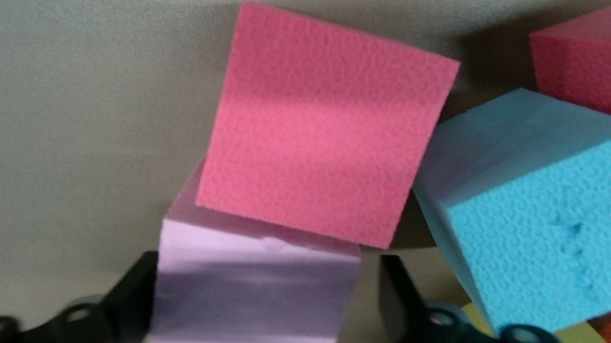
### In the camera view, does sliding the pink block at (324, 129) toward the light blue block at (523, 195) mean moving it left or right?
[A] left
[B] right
B

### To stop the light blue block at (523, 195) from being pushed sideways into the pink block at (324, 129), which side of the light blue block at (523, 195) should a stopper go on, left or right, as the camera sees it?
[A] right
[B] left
B

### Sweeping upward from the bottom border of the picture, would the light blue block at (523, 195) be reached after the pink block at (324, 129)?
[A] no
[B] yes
A

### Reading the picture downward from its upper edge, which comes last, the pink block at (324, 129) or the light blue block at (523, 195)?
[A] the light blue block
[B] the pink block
A

